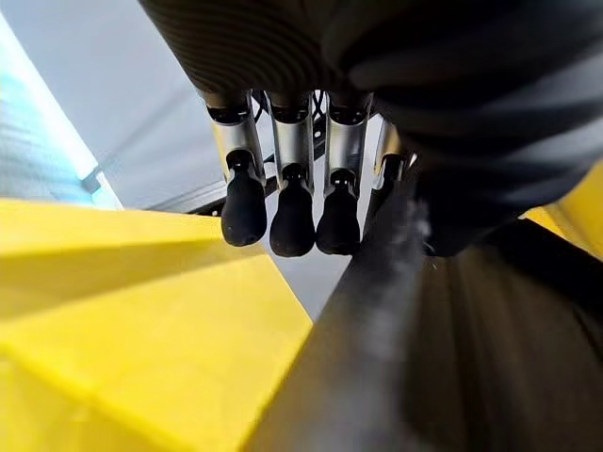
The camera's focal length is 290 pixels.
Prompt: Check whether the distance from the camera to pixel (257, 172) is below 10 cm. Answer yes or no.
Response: no

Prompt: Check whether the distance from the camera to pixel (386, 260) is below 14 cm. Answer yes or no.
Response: yes

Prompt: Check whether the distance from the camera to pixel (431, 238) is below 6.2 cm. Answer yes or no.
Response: no

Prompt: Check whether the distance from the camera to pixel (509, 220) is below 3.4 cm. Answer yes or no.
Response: no

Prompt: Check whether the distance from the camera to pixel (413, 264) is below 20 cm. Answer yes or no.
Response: yes

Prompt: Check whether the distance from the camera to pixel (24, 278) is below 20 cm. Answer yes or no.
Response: yes

